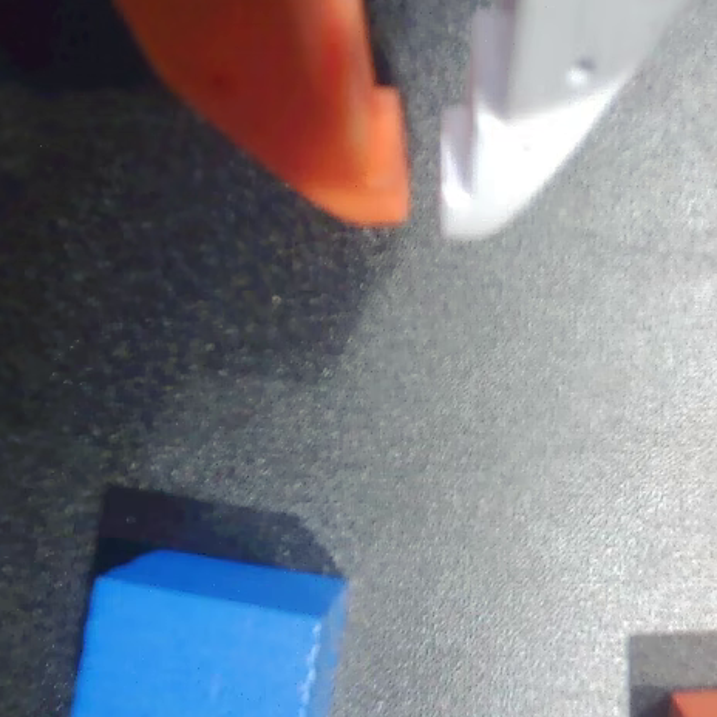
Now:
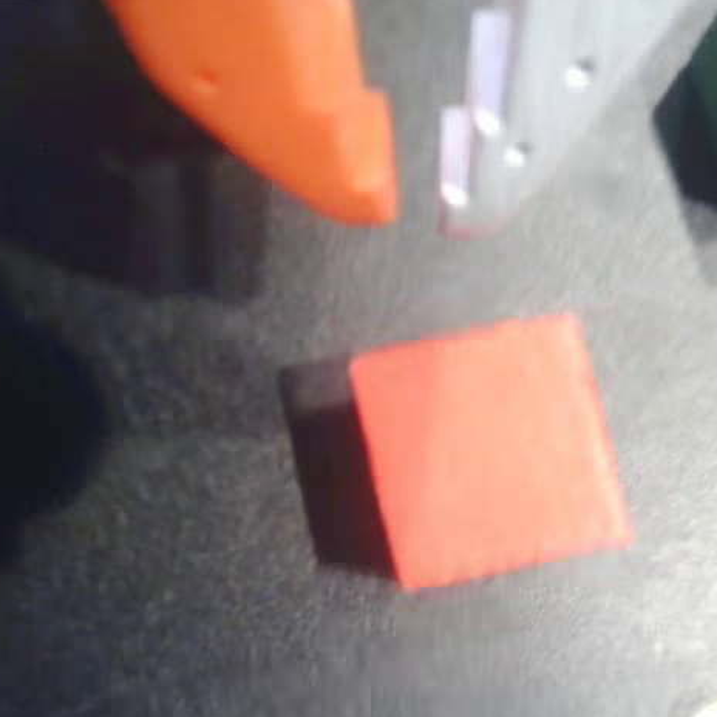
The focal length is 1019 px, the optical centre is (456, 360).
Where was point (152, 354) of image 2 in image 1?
out of view
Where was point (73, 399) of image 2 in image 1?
out of view
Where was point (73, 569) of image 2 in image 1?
out of view
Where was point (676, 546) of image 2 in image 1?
out of view
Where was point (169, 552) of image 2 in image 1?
out of view
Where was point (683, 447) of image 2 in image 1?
out of view
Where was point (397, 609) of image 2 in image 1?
out of view
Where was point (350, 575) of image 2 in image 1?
out of view
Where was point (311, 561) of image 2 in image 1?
out of view
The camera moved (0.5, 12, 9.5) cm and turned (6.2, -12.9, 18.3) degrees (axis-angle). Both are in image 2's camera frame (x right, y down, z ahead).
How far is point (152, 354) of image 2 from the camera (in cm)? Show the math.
Same point in image 1: out of view, so can't triangulate
Estimated depth ≈ 14.8 cm
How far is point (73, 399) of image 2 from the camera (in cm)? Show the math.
Same point in image 1: out of view, so can't triangulate
Estimated depth ≈ 14.6 cm
